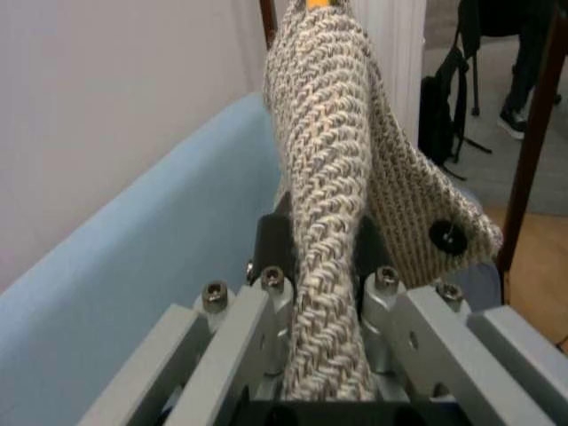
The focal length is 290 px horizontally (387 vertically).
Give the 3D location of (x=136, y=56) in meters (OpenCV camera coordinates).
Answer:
(-0.362, -0.299, 0.715)

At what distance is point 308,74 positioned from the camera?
12.6cm

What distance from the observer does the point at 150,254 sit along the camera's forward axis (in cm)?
64.2

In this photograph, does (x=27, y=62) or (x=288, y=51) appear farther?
(x=27, y=62)

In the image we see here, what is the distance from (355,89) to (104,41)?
73.0cm

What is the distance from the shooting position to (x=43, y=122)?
0.574 metres

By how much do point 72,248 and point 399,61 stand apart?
108.3 centimetres

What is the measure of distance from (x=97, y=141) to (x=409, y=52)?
1.004 metres

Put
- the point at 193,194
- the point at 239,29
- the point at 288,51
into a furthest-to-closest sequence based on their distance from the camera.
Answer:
the point at 239,29 > the point at 193,194 > the point at 288,51

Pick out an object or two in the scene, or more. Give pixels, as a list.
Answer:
- dark button (445, 236)

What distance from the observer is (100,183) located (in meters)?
0.679

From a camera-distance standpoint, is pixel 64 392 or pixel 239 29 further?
pixel 239 29

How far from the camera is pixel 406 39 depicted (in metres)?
1.002

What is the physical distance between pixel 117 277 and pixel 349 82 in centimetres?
60.9

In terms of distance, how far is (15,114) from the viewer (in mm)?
540

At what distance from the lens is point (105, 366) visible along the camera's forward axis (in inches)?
22.67

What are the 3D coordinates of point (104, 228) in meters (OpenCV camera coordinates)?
(-0.372, 0.021, 0.602)

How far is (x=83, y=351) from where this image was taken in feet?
1.779
